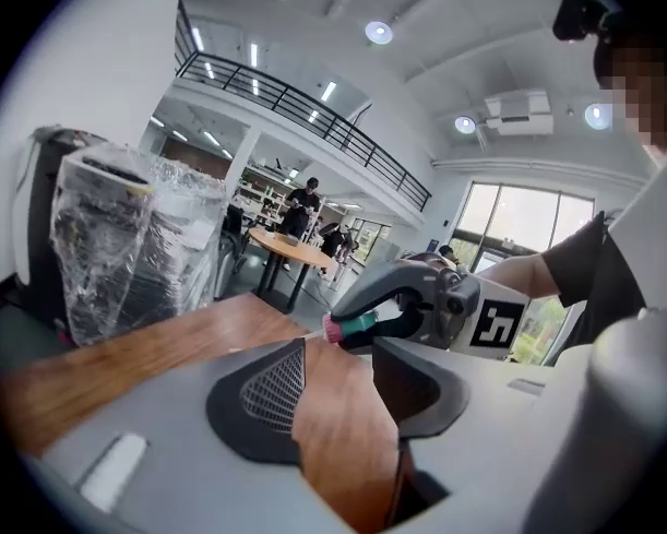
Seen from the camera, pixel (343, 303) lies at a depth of 6.0 in.
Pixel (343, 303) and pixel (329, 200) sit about 223.4 in from each other.
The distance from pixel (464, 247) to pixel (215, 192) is 196.1 in.
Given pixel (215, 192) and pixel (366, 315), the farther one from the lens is pixel (215, 192).
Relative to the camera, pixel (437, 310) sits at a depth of 5.8 in.
